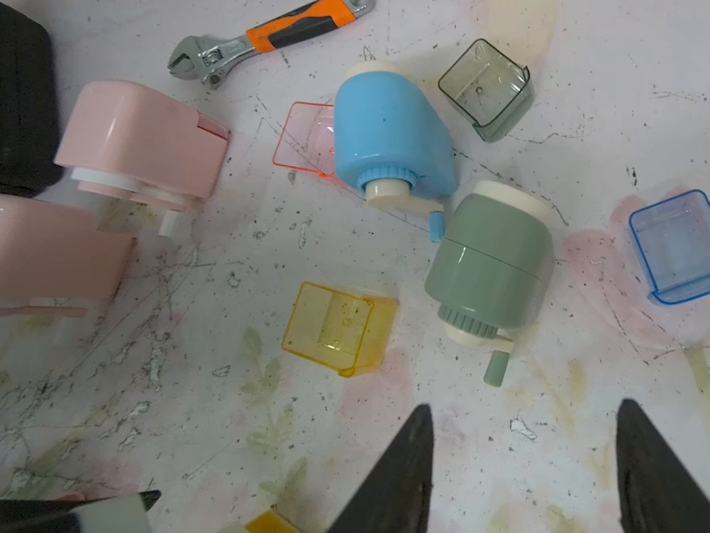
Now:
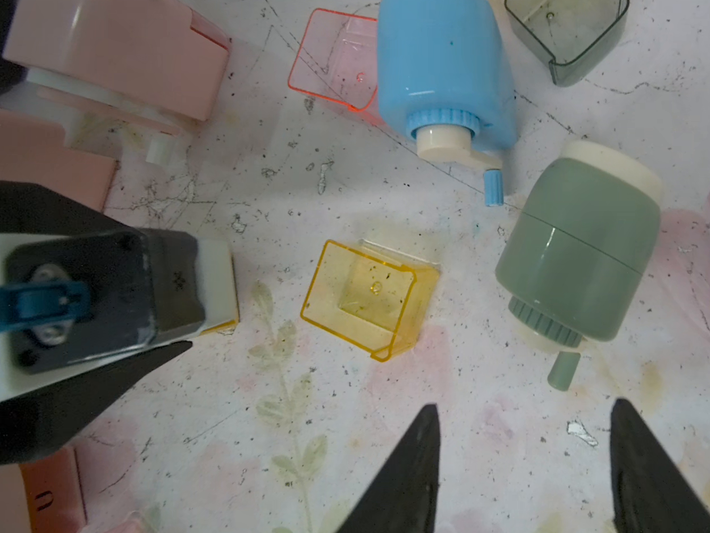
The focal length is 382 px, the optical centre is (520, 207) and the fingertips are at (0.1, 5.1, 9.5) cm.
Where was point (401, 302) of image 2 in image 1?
[362, 328]
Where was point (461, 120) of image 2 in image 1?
[397, 174]
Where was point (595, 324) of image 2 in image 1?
[502, 316]
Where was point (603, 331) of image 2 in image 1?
[511, 322]
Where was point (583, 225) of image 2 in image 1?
[487, 242]
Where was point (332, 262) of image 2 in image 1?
[307, 300]
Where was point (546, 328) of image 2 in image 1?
[469, 327]
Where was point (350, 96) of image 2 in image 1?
[324, 166]
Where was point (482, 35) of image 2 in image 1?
[413, 111]
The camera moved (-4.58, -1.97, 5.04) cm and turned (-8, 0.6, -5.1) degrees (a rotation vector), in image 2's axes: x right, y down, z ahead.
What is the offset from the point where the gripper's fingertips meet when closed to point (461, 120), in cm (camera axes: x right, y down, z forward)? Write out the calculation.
Same point in image 1: (397, 174)
Lens distortion: small
Corrected for the turn = (397, 174) rotated by (8, -0.6, 5.1) degrees = (395, 108)
Parallax in x = 395 - 461 = -66 px
Pixels from centre = 395 - 520 = -125 px
Depth = (focal length * move right - pixels from centre * move ahead) / parallax = (382 * (-4.58) - (-125) * 5.04) / (-66) = (-1749.56 - (-630)) / (-66) = -1119.56 / (-66) = 17.0 cm
Right of the camera: about -2.6 cm
Down from the camera: about -3.6 cm
From the fingertips = (right, down, depth) - fingertips = (-2.6, -3.6, 17.0) - (0.1, 5.1, 9.5) = (-2.7, -8.7, 7.5) cm
Between the fingers? no
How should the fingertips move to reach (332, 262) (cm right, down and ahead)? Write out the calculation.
Same point in image 1: (307, 300)
Lens distortion: small, but non-square pixels can throw off triangulation
Depth: about 24.5 cm
Right of the camera: about -12.0 cm
Down from the camera: about 3.3 cm
From the fingertips = (right, down, depth) - fingertips = (-12.0, 3.3, 24.5) - (0.1, 5.1, 9.5) = (-12.1, -1.8, 15.0) cm
Between the fingers? no
